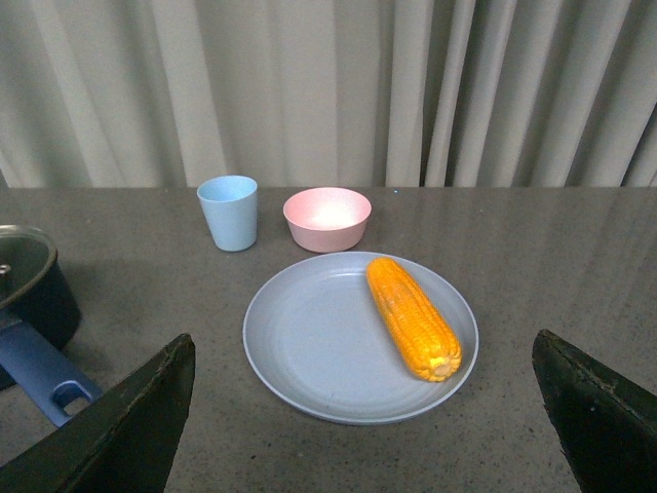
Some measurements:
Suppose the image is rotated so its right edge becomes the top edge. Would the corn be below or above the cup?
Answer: above
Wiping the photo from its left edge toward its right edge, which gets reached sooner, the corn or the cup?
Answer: the cup
